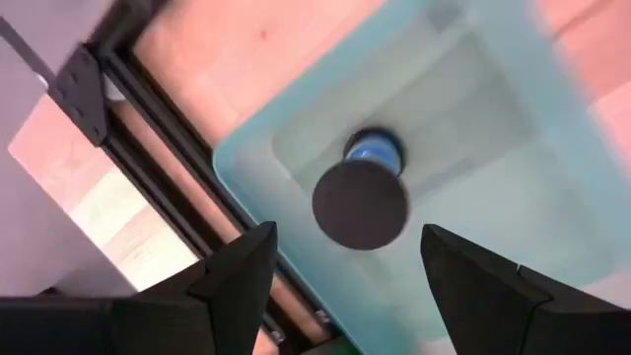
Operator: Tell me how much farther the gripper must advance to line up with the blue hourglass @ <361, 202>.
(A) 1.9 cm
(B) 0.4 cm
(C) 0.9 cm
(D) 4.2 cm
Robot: D
